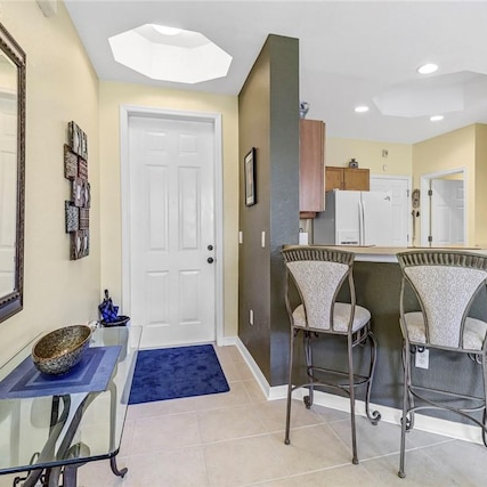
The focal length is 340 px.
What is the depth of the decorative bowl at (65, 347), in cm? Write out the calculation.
Edges: (35, 368), (90, 327)
Actual span ≈ 25.0 cm
Apparent span = √((90 - 35)² + (368 - 327)²) = 69 px
Depth = focal length × actual span / apparent span = 340 × 25.0 / 69 = 123.2 cm
